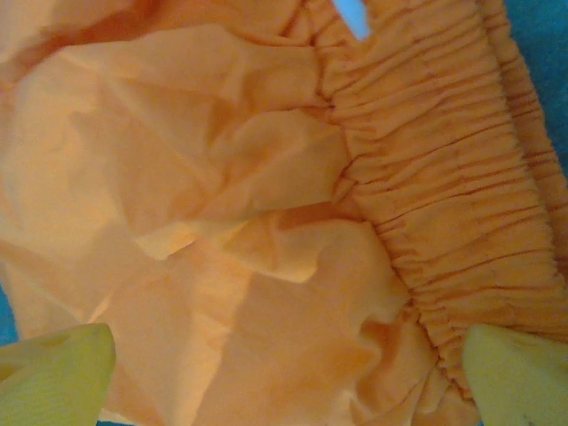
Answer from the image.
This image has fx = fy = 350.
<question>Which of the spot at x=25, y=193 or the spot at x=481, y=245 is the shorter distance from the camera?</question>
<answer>Should be the spot at x=481, y=245.</answer>
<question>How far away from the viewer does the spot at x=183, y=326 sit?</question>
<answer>Roughly 18.4cm from the viewpoint.</answer>
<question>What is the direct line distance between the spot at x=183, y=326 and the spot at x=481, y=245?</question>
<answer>Approximately 15.2cm.</answer>
